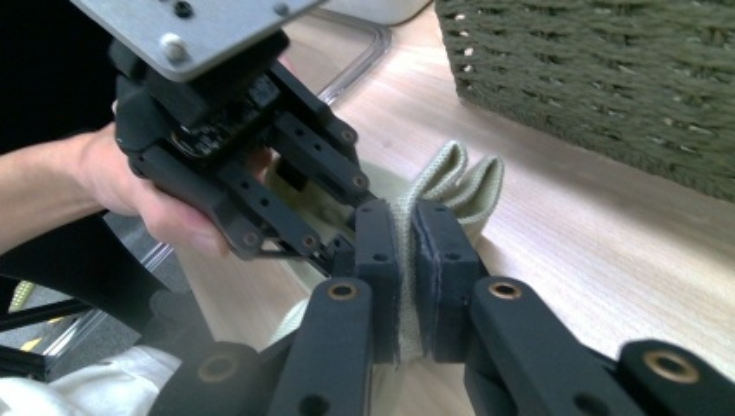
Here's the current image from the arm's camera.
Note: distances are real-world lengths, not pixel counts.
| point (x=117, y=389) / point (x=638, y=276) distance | 31 centimeters |
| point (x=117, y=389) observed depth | 25 centimeters |
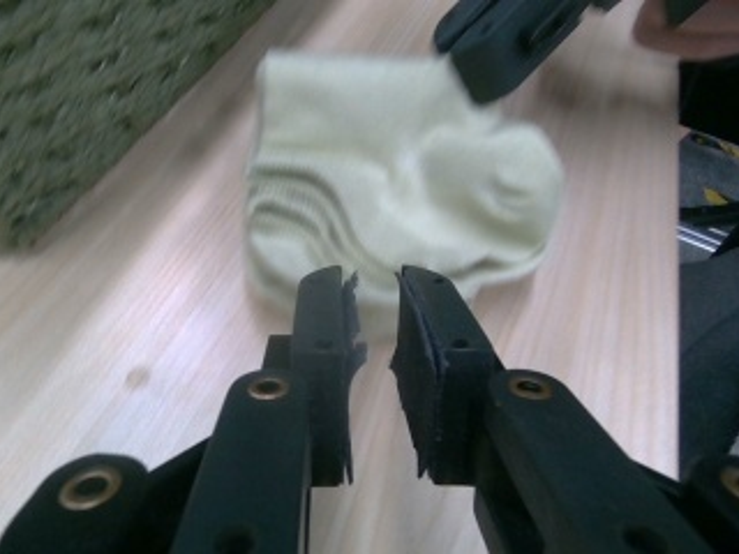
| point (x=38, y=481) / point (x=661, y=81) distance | 32 centimeters |
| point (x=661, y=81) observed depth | 28 centimeters |
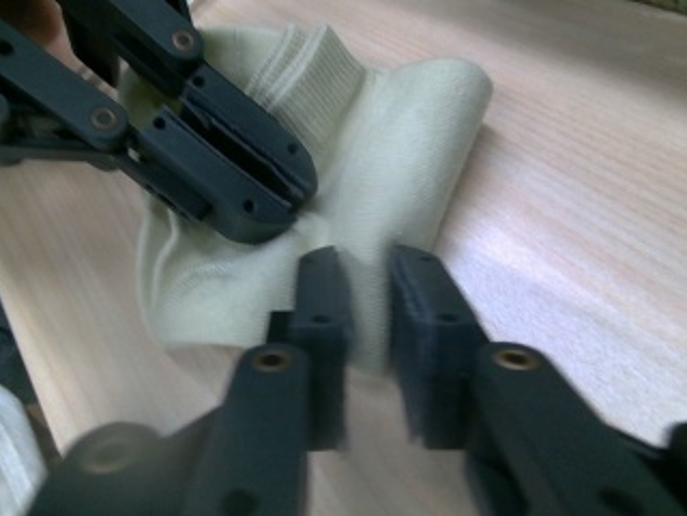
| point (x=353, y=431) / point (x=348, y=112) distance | 8 centimeters |
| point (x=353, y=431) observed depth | 11 centimeters |
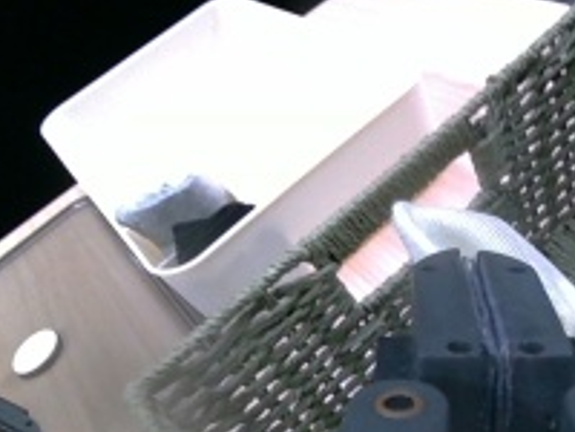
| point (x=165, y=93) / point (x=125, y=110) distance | 4 centimeters |
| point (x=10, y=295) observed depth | 55 centimeters |
